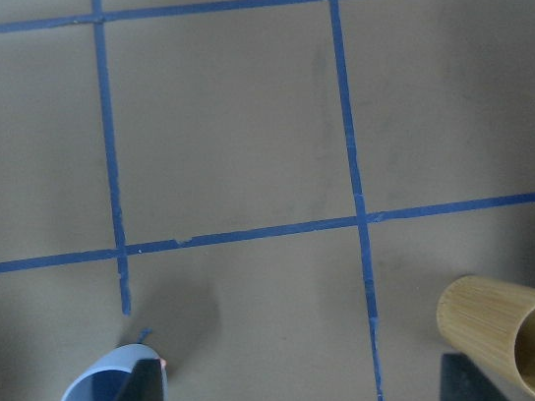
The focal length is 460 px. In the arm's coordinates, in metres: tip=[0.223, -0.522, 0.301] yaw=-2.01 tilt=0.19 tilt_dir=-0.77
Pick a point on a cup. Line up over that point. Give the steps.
Cup: pixel (514, 328)
Where the gripper would land: (260, 277)
Offset right in the image ≈ 0.186 m
Offset up in the image ≈ -0.032 m
Image right, in the arm's axes = (cos(yaw), sin(yaw)) = (cos(-2.01), sin(-2.01)) = (-0.425, -0.905)
Image up, in the arm's axes = (-sin(yaw), cos(yaw)) = (0.905, -0.425)
Move = offset right × image right + offset up × image up = 0.186 × (-0.425, -0.905) + (-0.032) × (0.905, -0.425) = (-0.108, -0.155) m
New position = tip + move = (0.223, -0.522) + (-0.108, -0.155) = (0.115, -0.677) m
Distance to move = √((-0.108)² + (-0.155)²) = 0.189 m
Lined up already (within 0.02 m)? 0.189 ≥ 0.02, so no
